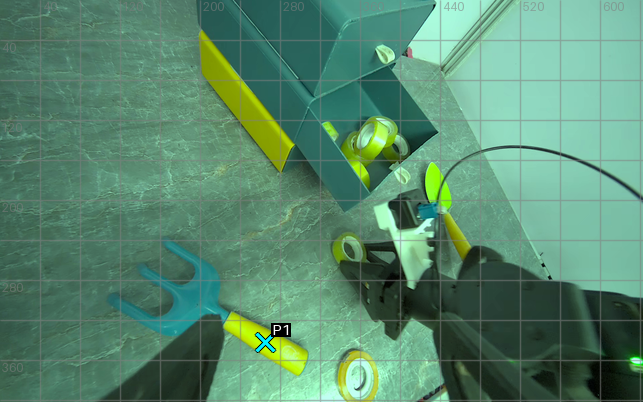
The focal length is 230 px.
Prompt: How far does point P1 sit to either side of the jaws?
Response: 0.064 m left.

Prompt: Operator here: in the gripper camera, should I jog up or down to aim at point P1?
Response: Down.

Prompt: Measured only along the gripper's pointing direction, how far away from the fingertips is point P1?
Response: 0.092 m.

